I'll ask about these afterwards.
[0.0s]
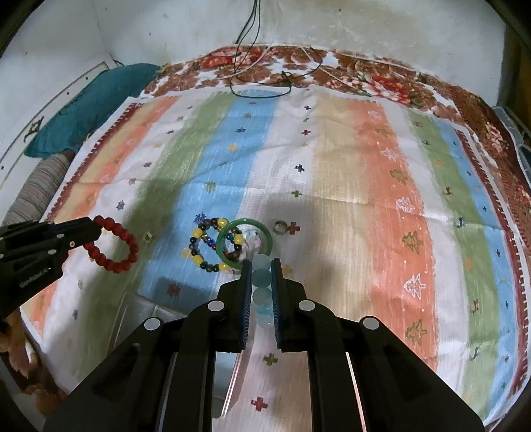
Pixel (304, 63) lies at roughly 60.4cm from the camera.
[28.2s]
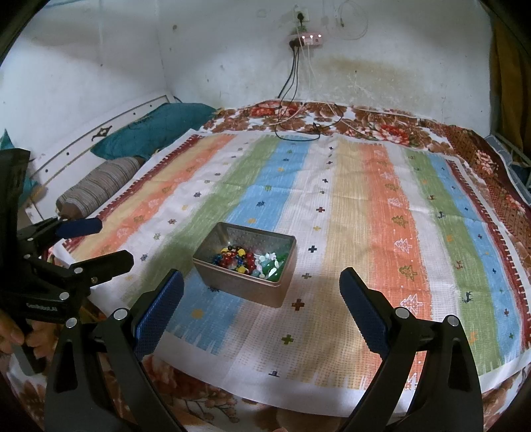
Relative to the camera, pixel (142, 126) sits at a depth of 82.8cm.
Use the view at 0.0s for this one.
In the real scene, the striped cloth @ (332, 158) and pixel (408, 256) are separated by 21.5cm, point to point.
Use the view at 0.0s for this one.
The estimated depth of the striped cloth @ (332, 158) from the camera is 35.5cm.
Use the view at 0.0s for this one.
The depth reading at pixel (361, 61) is 55.5cm.
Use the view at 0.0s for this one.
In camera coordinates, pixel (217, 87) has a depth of 58.5cm.
